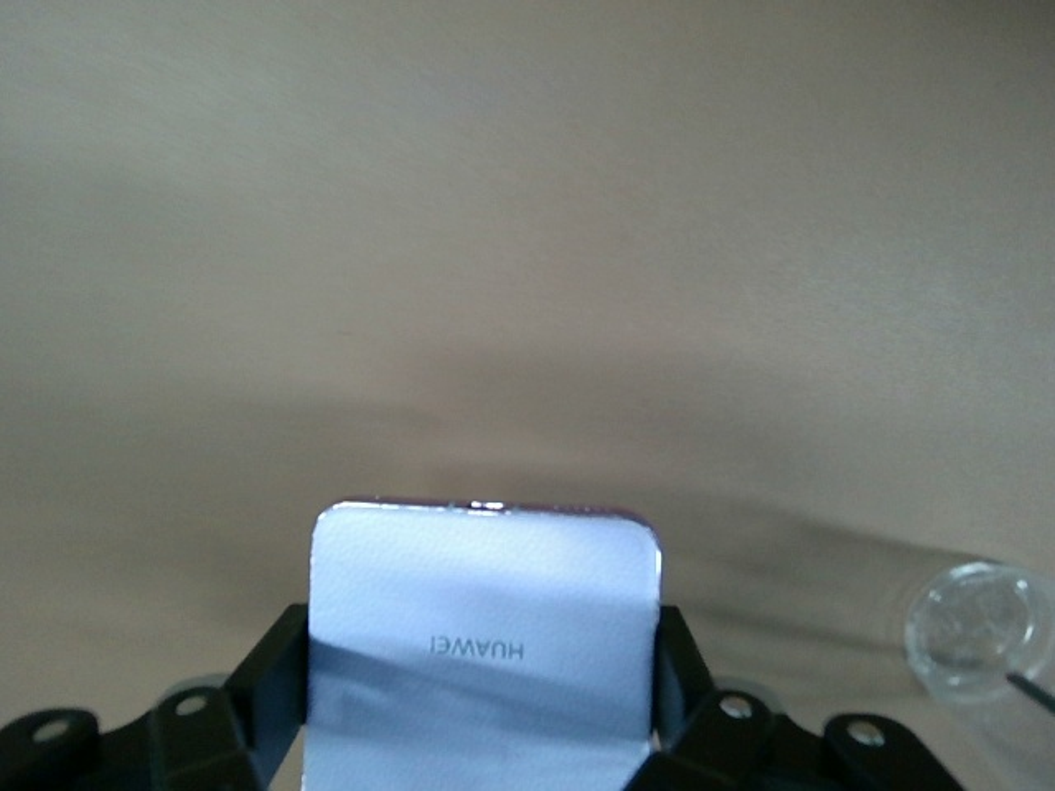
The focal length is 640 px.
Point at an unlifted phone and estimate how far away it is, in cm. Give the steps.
Location: (482, 630)
Endpoints: (311, 644), (652, 653)
Apparent size = √((652 − 311)² + (653 − 644)²) = 341 px
True size ≈ 7.2 cm
Distance = focal length × true size / apparent size = 640 × 7.2 / 341 = 13.5 cm
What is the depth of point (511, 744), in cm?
13.5
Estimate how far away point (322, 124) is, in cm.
20.8
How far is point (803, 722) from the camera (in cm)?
26.9
